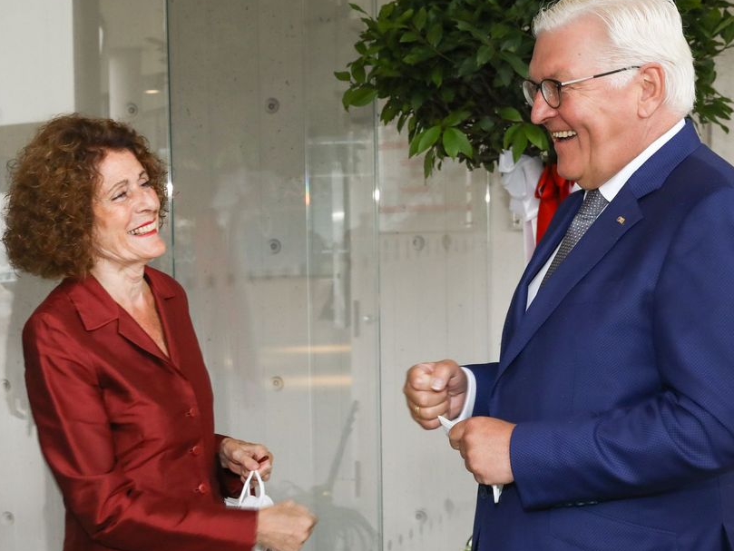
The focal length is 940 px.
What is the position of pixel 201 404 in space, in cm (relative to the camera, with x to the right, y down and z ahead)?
(-36, 28, 206)

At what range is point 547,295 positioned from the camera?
5.10 ft

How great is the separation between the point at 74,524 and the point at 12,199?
27.6 inches

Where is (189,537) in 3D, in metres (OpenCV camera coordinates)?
(-0.33, 0.49, 1.75)

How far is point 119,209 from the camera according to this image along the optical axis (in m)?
1.98

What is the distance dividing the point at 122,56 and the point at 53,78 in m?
0.25

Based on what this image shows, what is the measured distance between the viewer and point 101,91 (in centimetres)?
339

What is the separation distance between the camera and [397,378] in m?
3.65

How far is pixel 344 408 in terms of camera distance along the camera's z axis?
11.6 feet

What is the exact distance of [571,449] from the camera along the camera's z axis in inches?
56.0

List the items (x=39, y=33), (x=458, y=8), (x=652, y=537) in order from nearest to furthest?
(x=652, y=537)
(x=458, y=8)
(x=39, y=33)

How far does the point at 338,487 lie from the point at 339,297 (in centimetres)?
71

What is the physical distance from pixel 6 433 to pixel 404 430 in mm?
1474

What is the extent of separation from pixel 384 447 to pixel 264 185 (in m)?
1.11

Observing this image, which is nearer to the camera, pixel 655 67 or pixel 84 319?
pixel 655 67

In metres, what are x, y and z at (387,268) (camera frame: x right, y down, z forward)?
(0.08, -0.03, 3.64)

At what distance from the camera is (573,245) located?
1649mm

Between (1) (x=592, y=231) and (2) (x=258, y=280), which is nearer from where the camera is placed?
(1) (x=592, y=231)

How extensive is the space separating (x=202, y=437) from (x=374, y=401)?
158 cm

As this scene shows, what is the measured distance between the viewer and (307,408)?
350 centimetres

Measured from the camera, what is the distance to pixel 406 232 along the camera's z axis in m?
3.63

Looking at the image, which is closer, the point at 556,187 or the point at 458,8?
the point at 458,8

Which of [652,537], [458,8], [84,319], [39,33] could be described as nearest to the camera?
[652,537]
